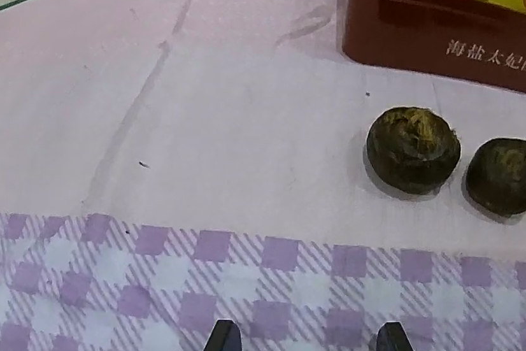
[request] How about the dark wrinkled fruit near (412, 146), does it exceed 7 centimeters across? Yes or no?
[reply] No
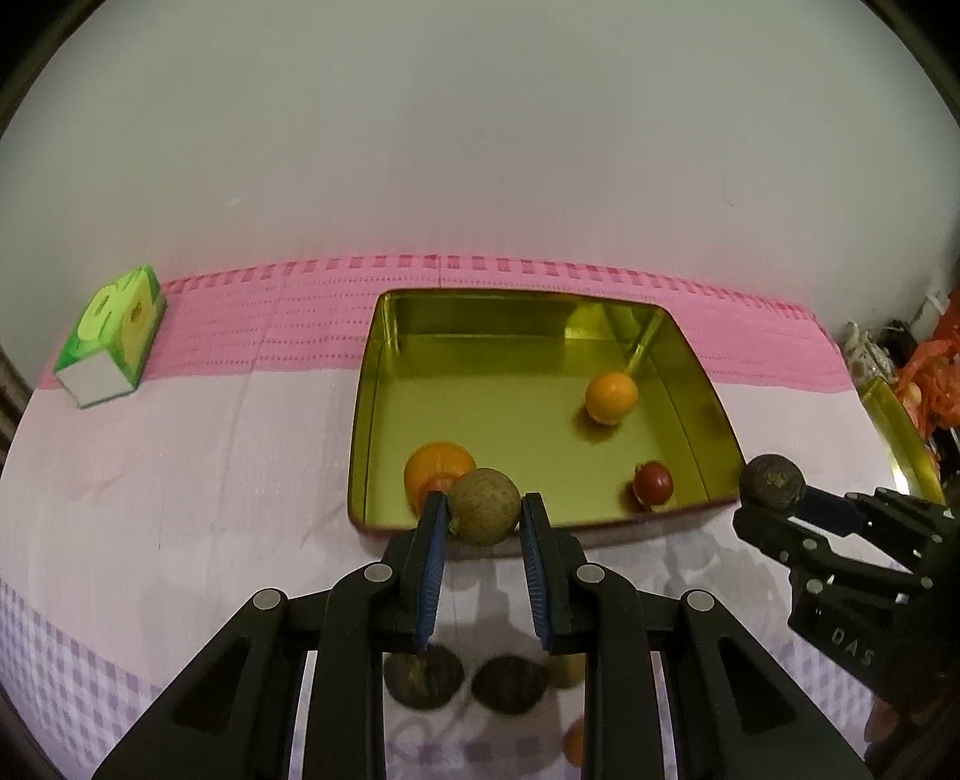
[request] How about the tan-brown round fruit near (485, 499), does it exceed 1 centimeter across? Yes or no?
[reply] Yes
